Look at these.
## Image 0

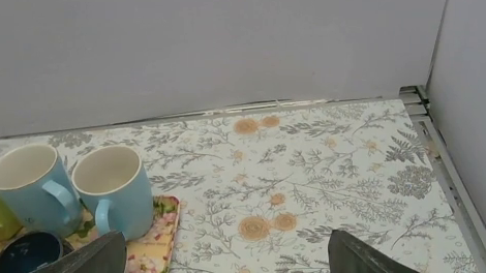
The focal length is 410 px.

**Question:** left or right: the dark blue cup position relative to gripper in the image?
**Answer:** left

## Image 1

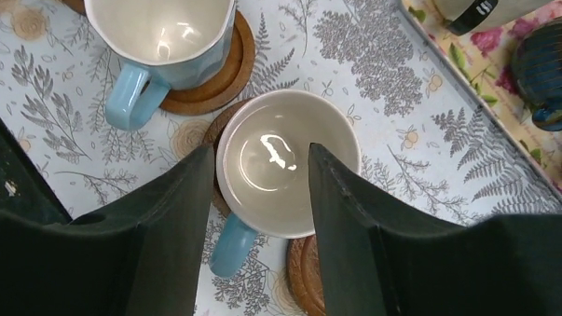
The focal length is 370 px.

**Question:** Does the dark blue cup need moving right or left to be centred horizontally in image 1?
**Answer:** left

